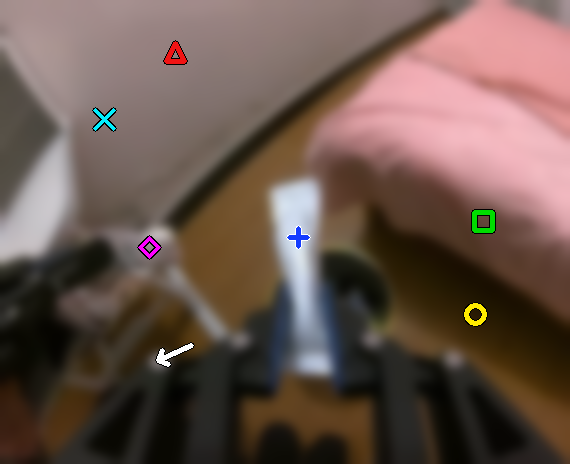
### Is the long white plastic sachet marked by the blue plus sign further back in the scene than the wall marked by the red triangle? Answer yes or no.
No.

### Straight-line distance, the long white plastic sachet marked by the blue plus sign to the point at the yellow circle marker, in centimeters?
72.4 cm.

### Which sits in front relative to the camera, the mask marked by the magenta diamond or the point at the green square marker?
The mask marked by the magenta diamond.

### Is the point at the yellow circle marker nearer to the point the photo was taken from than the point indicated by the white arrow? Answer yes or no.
No.

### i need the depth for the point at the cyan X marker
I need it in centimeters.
60.6 cm.

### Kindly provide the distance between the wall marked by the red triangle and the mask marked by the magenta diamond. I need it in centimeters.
81.1 cm.

